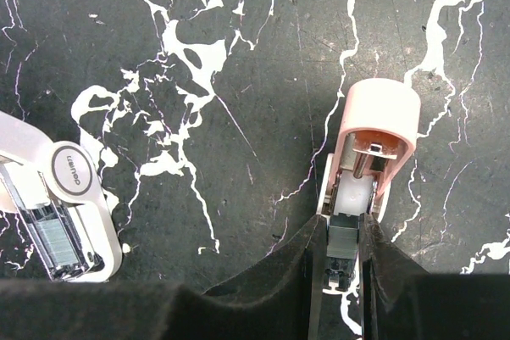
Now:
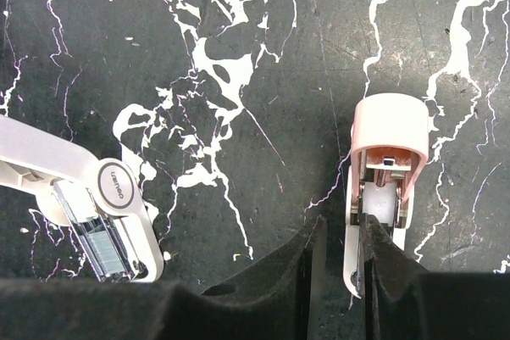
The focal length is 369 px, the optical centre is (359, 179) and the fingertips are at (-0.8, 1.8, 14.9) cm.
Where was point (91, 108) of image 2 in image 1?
[46, 87]
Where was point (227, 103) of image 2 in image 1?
[198, 90]
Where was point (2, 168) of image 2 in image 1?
out of view
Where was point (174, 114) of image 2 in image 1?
[140, 99]
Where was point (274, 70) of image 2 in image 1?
[249, 58]
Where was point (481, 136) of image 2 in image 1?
[454, 133]
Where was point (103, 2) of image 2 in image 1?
out of view
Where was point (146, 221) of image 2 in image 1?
[104, 210]
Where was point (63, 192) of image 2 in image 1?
[10, 175]
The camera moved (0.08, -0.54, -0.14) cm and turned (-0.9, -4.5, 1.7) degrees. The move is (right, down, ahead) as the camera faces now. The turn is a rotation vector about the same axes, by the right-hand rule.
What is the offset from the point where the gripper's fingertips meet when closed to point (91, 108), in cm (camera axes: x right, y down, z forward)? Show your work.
In image 1: (46, 87)
Lens distortion: small
With the camera's turn undone = (46, 87) rotated by (0.9, 4.5, -1.7) degrees = (89, 95)
Shift in y = 95 - 108 = -13 px
Pixels from centre = 95 - 179 = -84 px
Depth = (focal length · move down - pixels from centre · move ahead) / shift = (369 · (-0.54) - (-84) · (-0.14)) / (-13) = (-199.26 - 11.76) / (-13) = -211.02 / (-13) = 16.2 cm
Right of the camera ≈ -12.0 cm
Down from the camera ≈ -3.2 cm
Offset = (right, down, depth) - fingertips = (-12.0, -3.2, 16.2) - (-0.8, 1.8, 14.9) = (-11.2, -5.0, 1.3) cm
Between the fingers? no
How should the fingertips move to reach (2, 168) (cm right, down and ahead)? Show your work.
In image 1: out of view, so can't triangulate
Depth by eye ≈ 13.5 cm
Right of the camera ≈ -13.3 cm
Down from the camera ≈ -0.4 cm
Offset = (right, down, depth) - fingertips = (-13.3, -0.4, 13.5) - (-0.8, 1.8, 14.9) = (-12.5, -2.2, -1.4) cm
Between the fingers? no
